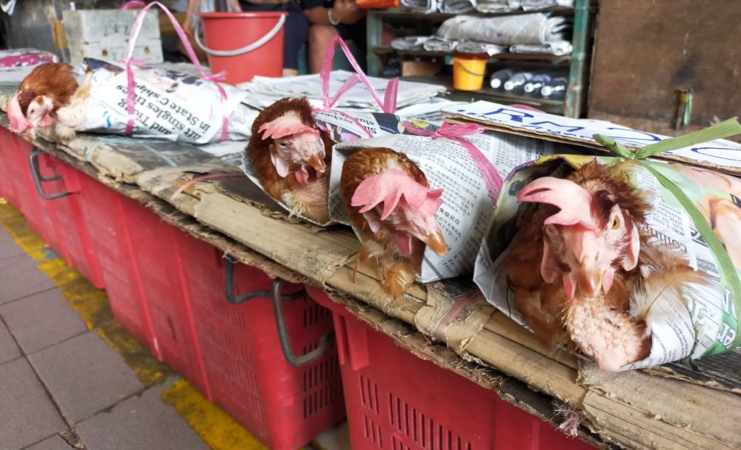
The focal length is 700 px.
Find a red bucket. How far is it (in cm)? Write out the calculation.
Pixel: (244, 44)
Edges: (195, 37), (282, 49)
Size in the image = √((282 - 195)² + (49 - 37)²) = 88 px
Actual size ≈ 22.1 cm
Depth = focal length × actual size / size in the image = 700 × 22.1 / 88 = 175.8 cm
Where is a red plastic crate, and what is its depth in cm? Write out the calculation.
Pixel: (166, 291)
Edges: (139, 204), (206, 397)
Size in the image = √((206 - 139)² + (397 - 204)²) = 204 px
Actual size ≈ 38.9 cm
Depth = focal length × actual size / size in the image = 700 × 38.9 / 204 = 133.5 cm
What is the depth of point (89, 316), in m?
1.760
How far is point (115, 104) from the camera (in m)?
1.282
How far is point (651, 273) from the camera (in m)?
0.604
